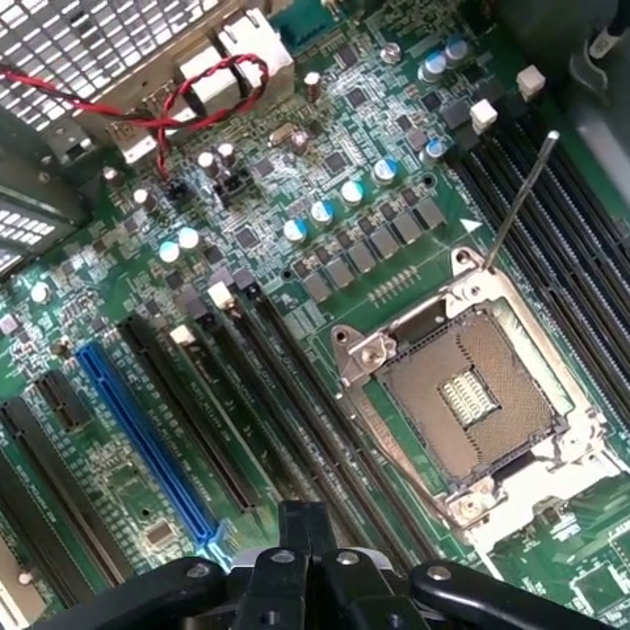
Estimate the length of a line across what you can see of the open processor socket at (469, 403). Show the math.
True size ≈ 7.8 cm
Edges: (389, 456), (555, 348)
Size in pixels = √((555 − 389)² + (456 − 348)²) = 198 px
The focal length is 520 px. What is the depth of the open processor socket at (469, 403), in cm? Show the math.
Depth = focal length × true size ÷ size in pixels = 520 × 7.8 ÷ 198 = 20.5 cm
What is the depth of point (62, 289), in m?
0.214
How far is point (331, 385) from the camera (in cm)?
20.7
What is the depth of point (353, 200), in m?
0.197
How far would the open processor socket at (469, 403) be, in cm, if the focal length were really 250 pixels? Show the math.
Depth = focal length × true size ÷ size in pixels = 250 × 7.8 ÷ 198 = 9.8 cm
